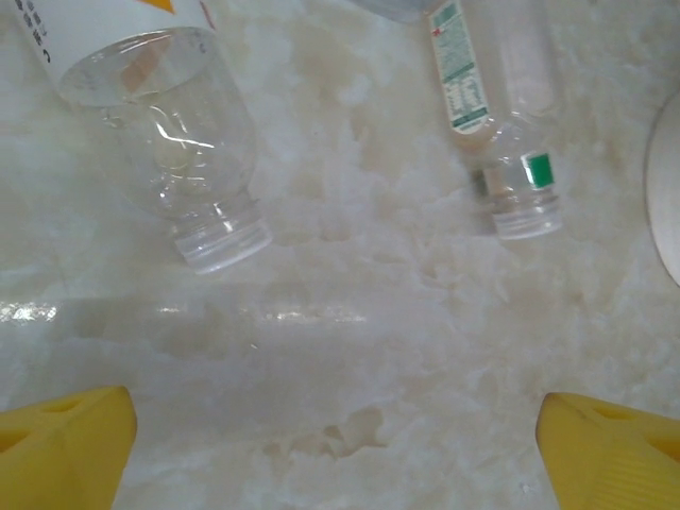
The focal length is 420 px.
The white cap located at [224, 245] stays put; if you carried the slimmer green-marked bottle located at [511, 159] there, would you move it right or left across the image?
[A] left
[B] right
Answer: [A] left
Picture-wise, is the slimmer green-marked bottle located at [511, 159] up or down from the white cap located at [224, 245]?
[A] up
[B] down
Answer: [A] up
